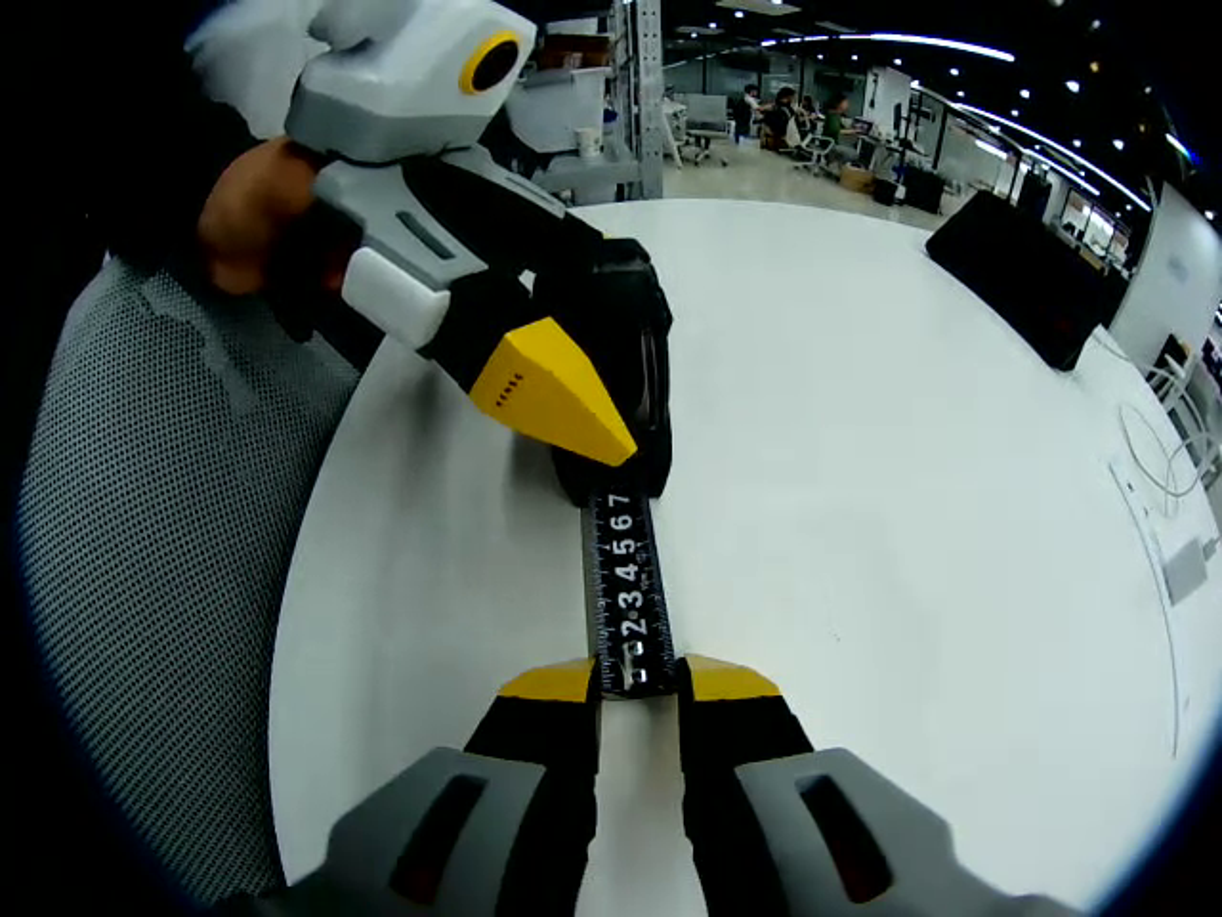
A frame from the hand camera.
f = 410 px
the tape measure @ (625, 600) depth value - 12 cm.
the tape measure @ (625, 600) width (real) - 2 cm.
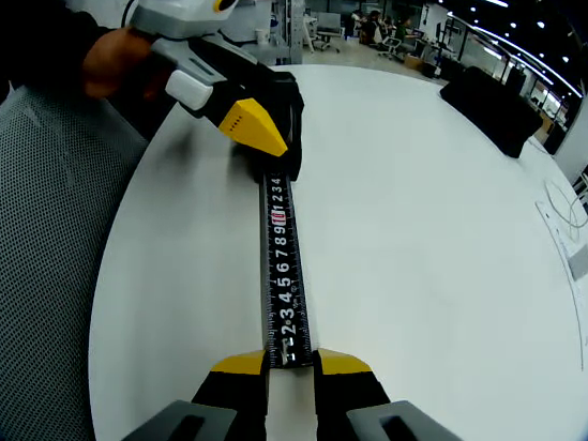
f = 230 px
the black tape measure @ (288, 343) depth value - 12 cm.
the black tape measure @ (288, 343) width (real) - 2 cm.
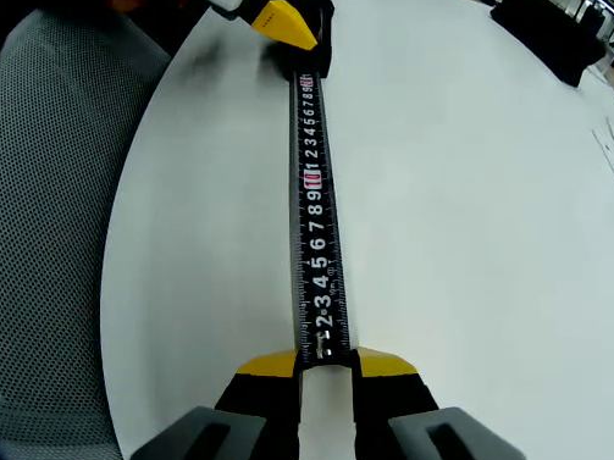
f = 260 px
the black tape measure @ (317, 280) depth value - 13 cm.
